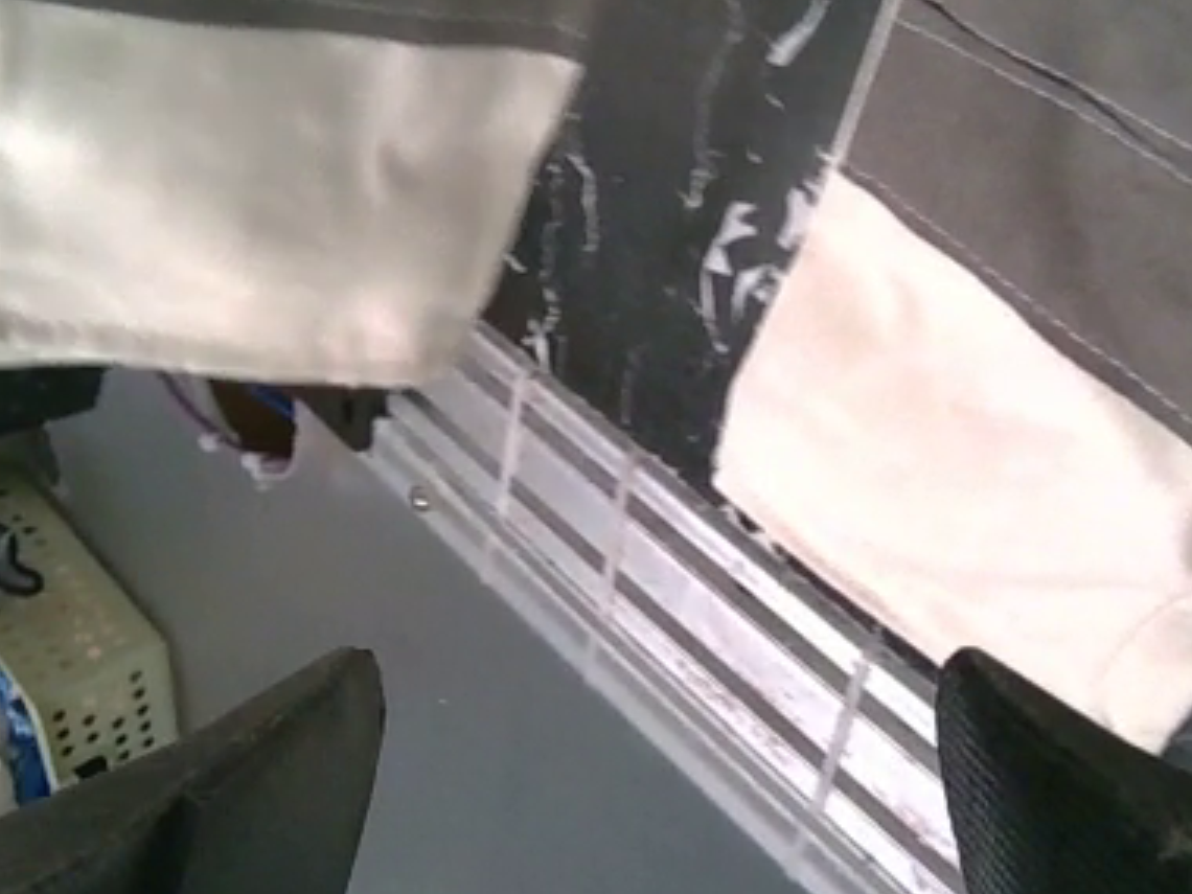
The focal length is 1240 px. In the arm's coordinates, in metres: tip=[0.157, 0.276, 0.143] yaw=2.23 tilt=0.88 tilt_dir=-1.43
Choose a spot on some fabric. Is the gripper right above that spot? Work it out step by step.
Fabric: at (192, 39)
Where the gripper would land: (1127, 418)
Offset right in the picture ≈ -0.106 m
Offset up in the picture ≈ 0.063 m
Picture right, in the arm's axes = (cos(yaw), sin(yaw)) = (cos(2.23), sin(2.23)) = (-0.612, 0.790)
Picture up, in the arm's axes = (-sin(yaw), cos(yaw)) = (-0.790, -0.612)
Move = offset right × picture right + offset up × picture up = -0.106 × (-0.612, 0.790) + 0.063 × (-0.790, -0.612) = (0.015, -0.122) m
Goal = tip + move = (0.157, 0.276) + (0.015, -0.122) = (0.172, 0.154) m
Length of the move = √(0.015² + (-0.122)²) = 0.123 m
Lined up (within 0.02 m)? 0.123 ≥ 0.02, so no
